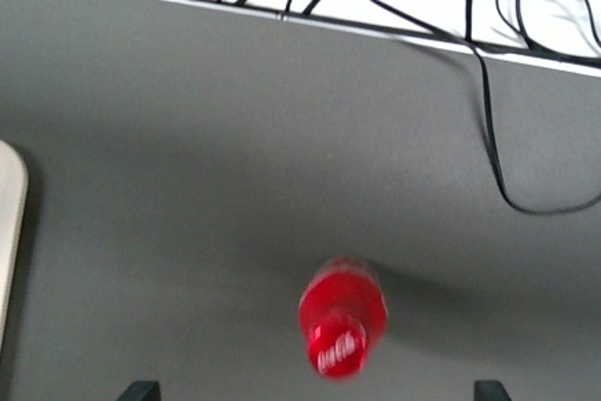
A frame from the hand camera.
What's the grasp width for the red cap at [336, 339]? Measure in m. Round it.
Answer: 0.03
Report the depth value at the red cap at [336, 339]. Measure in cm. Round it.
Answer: 23
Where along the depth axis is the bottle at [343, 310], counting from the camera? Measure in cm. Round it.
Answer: 25
